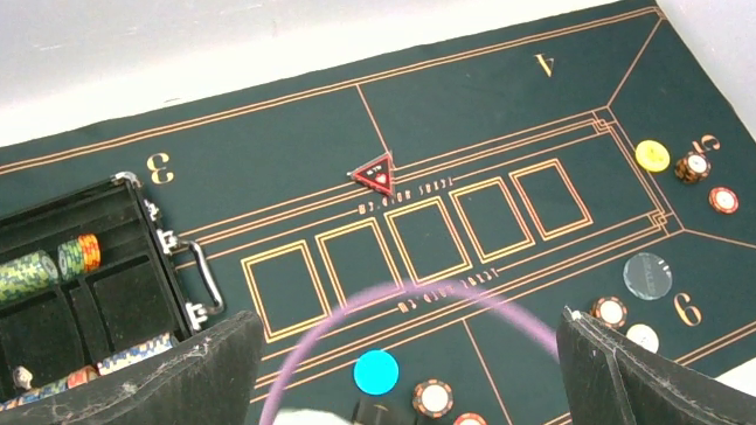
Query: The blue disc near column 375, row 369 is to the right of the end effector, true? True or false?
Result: false
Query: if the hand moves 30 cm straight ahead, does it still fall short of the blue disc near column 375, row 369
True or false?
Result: false
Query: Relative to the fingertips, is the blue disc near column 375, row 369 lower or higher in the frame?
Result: lower
